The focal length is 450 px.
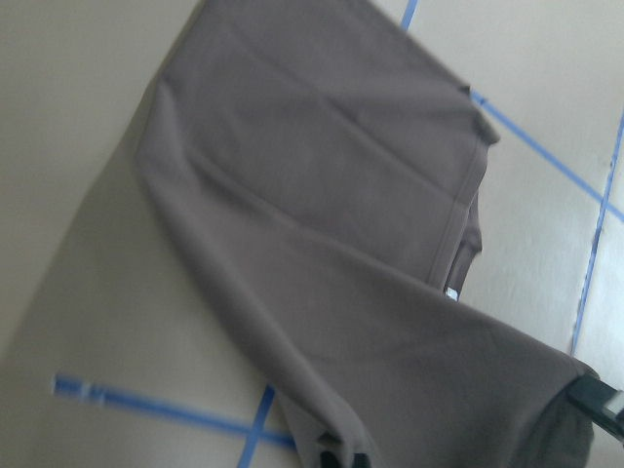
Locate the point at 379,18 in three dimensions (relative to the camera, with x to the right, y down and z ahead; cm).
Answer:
(6.7, -21.9, 45.5)

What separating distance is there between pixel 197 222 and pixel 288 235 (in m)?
0.081

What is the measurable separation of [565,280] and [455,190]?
0.222m

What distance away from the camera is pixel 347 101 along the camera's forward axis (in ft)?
1.424

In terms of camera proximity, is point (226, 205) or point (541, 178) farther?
point (541, 178)

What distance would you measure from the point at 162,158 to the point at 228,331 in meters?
0.147

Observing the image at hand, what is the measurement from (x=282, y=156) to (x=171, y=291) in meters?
0.147

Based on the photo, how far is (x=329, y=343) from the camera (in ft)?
1.339

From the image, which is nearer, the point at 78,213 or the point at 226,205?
the point at 78,213

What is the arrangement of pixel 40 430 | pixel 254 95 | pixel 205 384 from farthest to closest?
pixel 254 95 > pixel 205 384 > pixel 40 430

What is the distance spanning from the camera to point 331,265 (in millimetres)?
417

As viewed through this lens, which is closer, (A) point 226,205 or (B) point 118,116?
(B) point 118,116

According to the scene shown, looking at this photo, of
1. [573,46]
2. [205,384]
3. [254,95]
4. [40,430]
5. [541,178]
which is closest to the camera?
[40,430]

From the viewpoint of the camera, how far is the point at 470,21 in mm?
519

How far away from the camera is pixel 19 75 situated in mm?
308

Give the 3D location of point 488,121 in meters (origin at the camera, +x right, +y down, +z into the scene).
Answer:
(0.205, -0.134, 0.527)

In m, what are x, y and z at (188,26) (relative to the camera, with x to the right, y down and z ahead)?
(-0.099, -0.168, 0.363)

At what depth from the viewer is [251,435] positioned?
38.1 centimetres

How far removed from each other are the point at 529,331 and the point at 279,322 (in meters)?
0.340

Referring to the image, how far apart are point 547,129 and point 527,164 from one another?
2.50 inches

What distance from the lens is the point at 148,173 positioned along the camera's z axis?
0.345m

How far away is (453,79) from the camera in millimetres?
502

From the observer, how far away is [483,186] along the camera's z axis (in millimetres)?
520
